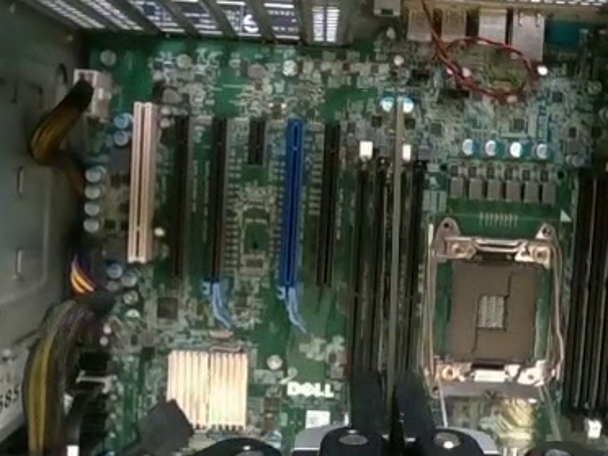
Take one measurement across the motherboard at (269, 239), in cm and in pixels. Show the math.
Real size ≈ 28.7 cm
Edges: (84, 239), (592, 239)
Size in the image = 592 − 84 = 508 px
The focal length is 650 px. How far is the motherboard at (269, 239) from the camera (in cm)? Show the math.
Depth = focal length × real size ÷ size in the image = 650 × 28.7 ÷ 508 = 36.7 cm
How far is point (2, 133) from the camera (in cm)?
28.2
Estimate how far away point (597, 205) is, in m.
0.362
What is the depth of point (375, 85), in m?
0.359
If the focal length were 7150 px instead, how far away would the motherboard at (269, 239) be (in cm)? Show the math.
Depth = focal length × real size ÷ size in the image = 7150 × 28.7 ÷ 508 = 403.9 cm
